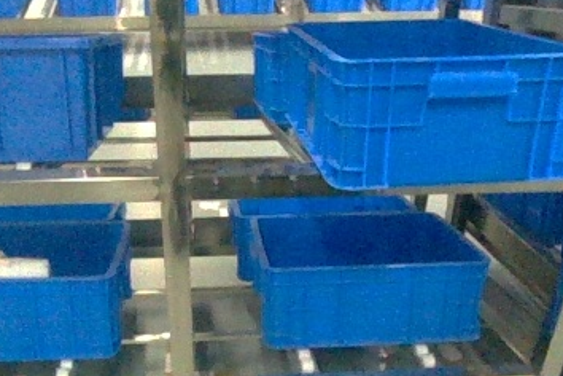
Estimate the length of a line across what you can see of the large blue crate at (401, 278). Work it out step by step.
Physical span: about 42.0 cm
Endpoints: (257, 283), (485, 276)
Apparent span = sqrt((485 - 257)^2 + (283 - 276)^2) = 228 px
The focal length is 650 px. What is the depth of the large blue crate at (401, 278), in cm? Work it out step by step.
Distance = focal length * physical span / apparent span = 650 * 42.0 / 228 = 119.7 cm
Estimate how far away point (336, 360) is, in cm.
129.0
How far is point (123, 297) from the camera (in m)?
1.261
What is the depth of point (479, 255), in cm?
121.7
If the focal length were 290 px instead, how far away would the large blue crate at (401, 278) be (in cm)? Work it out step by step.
Distance = focal length * physical span / apparent span = 290 * 42.0 / 228 = 53.4 cm
